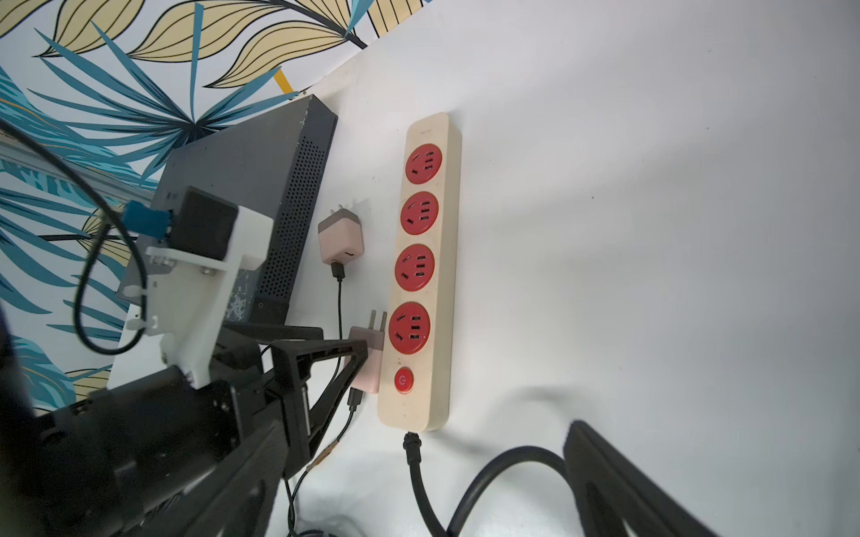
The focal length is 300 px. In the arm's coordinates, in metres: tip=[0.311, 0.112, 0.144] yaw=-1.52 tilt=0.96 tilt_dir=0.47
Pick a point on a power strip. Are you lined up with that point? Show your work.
Power strip: pixel (416, 353)
Spot straight below the gripper: (523, 415)
Gap right in the image ≈ -0.066 m
Gap up in the image ≈ 0.038 m
Image right, in the arm's axes = (cos(yaw), sin(yaw)) = (cos(-1.52), sin(-1.52)) = (0.051, -0.999)
Image up, in the arm's axes = (-sin(yaw), cos(yaw)) = (0.999, 0.051)
Move = gap right × image right + gap up × image up = -0.066 × (0.051, -0.999) + 0.038 × (0.999, 0.051) = (0.035, 0.068) m
Goal = tip + move = (0.311, 0.112) + (0.035, 0.068) = (0.346, 0.180) m
Distance to move = √(0.035² + 0.068²) = 0.076 m
Lined up (within 0.02 m)? 0.076 ≥ 0.02, so no
